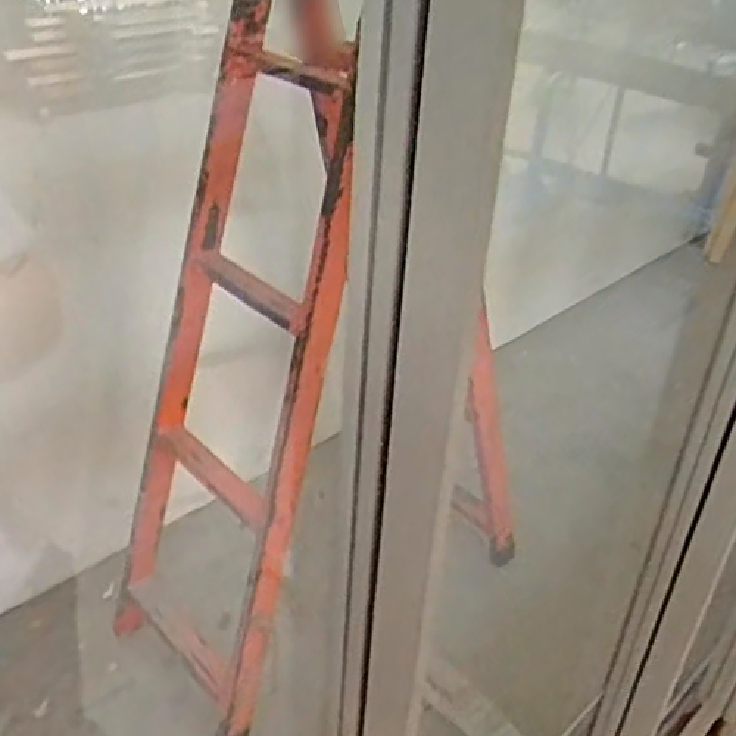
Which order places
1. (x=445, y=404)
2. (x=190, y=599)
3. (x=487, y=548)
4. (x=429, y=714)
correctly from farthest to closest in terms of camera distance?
(x=487, y=548)
(x=190, y=599)
(x=429, y=714)
(x=445, y=404)

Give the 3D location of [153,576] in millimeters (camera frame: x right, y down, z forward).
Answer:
(-471, 459, 1841)

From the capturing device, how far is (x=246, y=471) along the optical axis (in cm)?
165.1

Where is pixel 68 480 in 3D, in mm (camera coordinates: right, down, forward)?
(-680, 256, 1900)

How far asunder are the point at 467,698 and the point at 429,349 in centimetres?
150.5

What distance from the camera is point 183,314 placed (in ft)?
5.236

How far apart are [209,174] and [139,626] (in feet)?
3.315

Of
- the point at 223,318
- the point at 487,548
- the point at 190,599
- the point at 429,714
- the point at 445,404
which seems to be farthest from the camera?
the point at 487,548

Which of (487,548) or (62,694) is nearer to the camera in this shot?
(62,694)

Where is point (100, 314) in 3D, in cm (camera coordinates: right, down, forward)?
(-60.6, -12.2, 189.0)

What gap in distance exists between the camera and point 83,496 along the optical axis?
6.336 ft

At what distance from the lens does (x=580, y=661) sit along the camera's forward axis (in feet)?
5.870

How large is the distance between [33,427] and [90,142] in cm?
64.1

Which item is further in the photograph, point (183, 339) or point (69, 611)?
point (69, 611)

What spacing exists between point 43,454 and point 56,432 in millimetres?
57

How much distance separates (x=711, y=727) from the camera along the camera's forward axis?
5.054 feet

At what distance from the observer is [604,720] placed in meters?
1.250

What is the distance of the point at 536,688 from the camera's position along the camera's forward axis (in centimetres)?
188.0

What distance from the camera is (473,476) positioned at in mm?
2001

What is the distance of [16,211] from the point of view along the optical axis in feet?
5.545

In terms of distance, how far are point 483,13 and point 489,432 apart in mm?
1613

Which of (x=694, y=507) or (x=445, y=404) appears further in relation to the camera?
(x=694, y=507)

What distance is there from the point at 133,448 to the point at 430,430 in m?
1.674
